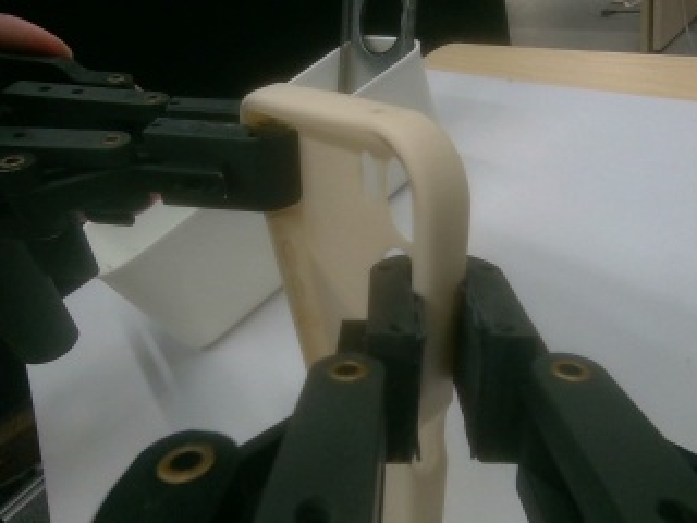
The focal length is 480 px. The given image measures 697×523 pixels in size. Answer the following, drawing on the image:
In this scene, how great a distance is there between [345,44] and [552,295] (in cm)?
27.7

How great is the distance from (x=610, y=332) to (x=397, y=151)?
0.201 meters

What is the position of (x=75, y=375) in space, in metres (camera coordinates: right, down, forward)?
(-0.217, 0.091, 0.394)

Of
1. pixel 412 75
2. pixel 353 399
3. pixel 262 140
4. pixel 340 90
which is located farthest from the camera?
pixel 340 90

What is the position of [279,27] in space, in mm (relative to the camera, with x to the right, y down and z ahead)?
(-138, -476, 974)

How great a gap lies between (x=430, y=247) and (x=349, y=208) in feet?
0.117

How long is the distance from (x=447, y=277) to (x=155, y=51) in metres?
0.948

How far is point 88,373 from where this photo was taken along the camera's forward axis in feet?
1.275

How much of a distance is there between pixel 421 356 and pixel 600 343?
0.654ft

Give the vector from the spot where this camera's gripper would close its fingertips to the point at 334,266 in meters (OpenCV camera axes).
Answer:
(-0.022, -0.005, 0.031)

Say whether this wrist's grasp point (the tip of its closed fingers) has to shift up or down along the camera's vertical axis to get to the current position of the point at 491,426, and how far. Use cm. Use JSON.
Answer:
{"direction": "down", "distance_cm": 2.0}

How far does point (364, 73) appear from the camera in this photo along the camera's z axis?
0.400 metres

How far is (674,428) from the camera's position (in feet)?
0.628

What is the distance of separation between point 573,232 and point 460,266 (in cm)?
23.3

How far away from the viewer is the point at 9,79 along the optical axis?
0.166m

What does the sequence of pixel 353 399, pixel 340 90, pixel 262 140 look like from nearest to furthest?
pixel 353 399 → pixel 262 140 → pixel 340 90

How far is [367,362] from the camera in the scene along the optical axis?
2.78 inches

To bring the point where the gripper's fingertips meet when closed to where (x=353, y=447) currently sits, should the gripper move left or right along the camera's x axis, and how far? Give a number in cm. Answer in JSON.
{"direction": "left", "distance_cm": 1.7}

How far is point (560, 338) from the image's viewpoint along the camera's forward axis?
9.53 inches

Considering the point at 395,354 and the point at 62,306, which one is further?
the point at 62,306

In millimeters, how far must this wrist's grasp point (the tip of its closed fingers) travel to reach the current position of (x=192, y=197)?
70

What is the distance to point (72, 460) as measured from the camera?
328 millimetres

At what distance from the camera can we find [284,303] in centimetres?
35.1

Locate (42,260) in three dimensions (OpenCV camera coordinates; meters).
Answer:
(-0.111, 0.000, 0.181)

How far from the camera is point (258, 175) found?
0.125m

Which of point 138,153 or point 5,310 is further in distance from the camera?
point 5,310

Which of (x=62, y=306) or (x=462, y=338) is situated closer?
(x=462, y=338)
